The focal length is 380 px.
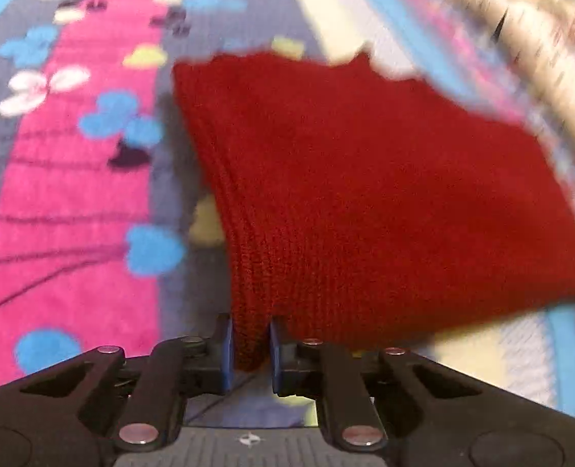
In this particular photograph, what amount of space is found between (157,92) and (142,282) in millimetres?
179

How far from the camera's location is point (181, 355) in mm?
91

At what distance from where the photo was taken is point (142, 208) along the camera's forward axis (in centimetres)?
23.9

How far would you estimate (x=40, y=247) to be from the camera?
0.196 metres

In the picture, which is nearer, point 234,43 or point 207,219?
point 207,219

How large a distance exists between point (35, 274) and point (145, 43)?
0.265 meters

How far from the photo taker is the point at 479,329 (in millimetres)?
301

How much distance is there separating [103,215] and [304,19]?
0.419 metres

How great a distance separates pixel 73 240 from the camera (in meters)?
0.208

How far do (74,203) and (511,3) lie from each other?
1.303 metres

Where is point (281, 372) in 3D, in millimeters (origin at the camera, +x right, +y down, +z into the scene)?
(-1, 37, 97)

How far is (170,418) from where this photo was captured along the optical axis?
63mm

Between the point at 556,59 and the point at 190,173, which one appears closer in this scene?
the point at 190,173

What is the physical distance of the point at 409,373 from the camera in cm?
8.4

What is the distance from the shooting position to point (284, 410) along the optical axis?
207 mm

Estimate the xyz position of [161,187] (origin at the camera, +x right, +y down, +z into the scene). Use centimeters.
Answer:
(-8.8, -3.2, 25.4)

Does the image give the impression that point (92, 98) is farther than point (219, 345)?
Yes
